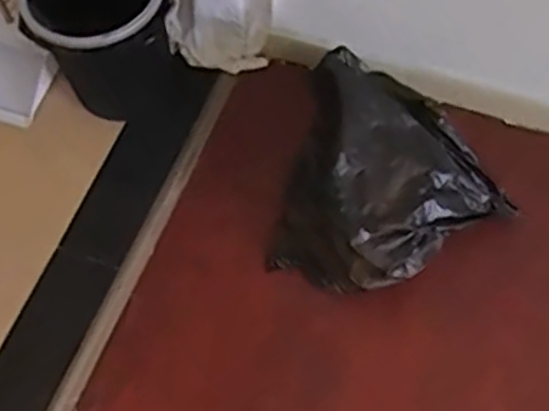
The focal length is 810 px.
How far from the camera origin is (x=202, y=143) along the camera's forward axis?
1.763m

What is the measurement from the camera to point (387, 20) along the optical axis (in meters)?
1.710

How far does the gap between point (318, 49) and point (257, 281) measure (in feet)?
1.781

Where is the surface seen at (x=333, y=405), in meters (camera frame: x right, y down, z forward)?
(0.106, 0.363, 1.459)

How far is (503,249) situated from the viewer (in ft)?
5.373

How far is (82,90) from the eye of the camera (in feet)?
6.362

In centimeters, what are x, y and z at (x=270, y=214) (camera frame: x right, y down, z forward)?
(-0.9, 1.7, 163.3)

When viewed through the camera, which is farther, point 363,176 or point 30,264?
point 30,264

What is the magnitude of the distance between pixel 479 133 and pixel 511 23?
260 mm

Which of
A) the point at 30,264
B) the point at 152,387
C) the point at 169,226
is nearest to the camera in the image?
the point at 152,387

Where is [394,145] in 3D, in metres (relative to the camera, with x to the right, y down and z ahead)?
(0.228, -0.114, 1.528)

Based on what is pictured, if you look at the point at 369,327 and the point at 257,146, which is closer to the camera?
the point at 369,327

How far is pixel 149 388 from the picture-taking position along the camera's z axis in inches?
58.33

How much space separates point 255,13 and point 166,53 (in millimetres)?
262

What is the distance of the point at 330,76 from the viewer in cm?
161.9

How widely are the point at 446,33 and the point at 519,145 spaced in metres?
0.309

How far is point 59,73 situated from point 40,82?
0.048 metres

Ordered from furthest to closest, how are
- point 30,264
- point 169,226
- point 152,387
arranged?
point 30,264, point 169,226, point 152,387

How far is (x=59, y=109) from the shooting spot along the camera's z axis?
6.427 feet

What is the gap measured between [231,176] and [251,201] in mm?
79

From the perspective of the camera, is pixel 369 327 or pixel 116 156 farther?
pixel 116 156

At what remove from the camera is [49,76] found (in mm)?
1888

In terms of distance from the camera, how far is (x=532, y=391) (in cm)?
144.7
